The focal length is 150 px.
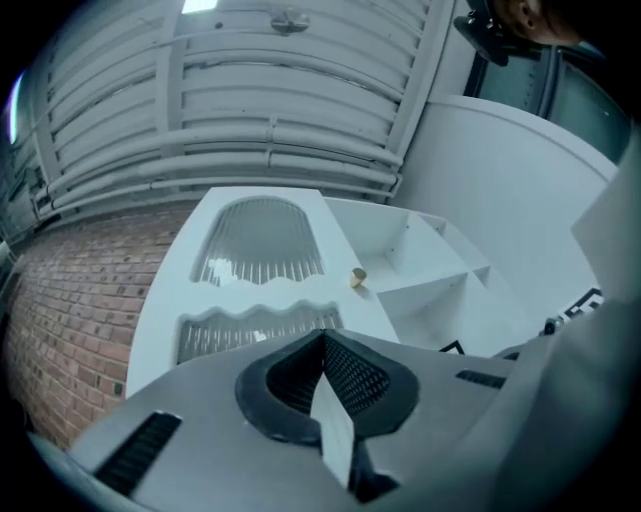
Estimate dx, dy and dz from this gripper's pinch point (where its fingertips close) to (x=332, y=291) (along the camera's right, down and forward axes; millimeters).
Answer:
(4, -7, 77)

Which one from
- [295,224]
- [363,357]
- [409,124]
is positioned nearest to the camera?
[363,357]

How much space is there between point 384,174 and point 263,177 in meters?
0.881

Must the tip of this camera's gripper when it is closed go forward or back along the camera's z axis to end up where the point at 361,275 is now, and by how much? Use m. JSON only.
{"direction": "forward", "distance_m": 0.077}

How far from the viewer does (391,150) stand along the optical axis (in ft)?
3.829

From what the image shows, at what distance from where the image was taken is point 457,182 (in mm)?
784

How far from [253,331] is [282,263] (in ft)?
0.327

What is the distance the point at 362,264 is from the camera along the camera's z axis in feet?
2.034

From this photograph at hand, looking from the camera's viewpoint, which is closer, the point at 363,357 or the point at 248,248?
the point at 363,357

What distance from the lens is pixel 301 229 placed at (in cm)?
27.8

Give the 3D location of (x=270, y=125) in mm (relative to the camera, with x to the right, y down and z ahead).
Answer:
(-291, -731, 674)

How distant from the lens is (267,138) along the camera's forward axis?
27.67 inches

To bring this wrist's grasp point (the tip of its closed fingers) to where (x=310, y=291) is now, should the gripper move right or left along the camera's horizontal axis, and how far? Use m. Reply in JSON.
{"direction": "left", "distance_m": 0.022}

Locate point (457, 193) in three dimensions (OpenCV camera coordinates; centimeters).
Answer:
(93.1, -42.7, 80.2)

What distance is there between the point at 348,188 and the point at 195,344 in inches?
46.44

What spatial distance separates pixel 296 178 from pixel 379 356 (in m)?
1.081

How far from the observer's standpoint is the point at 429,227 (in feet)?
1.611

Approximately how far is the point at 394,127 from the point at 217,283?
170.4 centimetres

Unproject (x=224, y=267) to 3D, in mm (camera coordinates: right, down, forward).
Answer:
(-134, 17, 186)

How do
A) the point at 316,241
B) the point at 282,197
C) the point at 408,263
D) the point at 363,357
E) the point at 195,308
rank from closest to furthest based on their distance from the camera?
the point at 363,357 < the point at 195,308 < the point at 316,241 < the point at 282,197 < the point at 408,263

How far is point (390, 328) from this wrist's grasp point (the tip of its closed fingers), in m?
0.099

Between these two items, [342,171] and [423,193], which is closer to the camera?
[342,171]

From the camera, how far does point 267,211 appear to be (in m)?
0.304

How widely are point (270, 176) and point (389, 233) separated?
810mm

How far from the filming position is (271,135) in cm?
69.1

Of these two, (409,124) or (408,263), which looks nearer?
(408,263)

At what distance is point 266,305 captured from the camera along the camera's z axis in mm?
155
